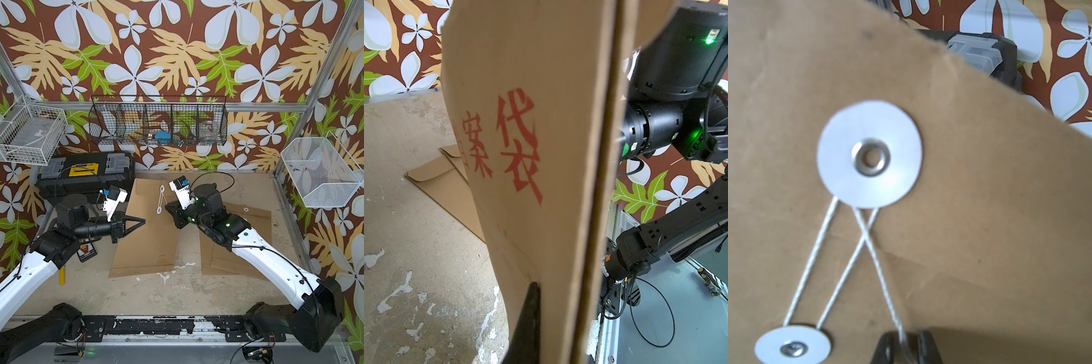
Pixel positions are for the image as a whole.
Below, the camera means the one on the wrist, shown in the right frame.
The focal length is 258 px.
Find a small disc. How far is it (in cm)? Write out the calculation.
Pixel: (793, 347)
Edges: (755, 348), (831, 348)
Span in pixels = 831 - 755 = 76 px
Physical span ≈ 2.7 cm
Depth = focal length × physical span / span in pixels = 258 × 2.7 / 76 = 9.2 cm
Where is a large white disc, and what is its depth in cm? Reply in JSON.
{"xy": [869, 159], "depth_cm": 6.7}
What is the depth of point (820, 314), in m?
0.087
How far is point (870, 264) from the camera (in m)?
0.080
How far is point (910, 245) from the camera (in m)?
0.079
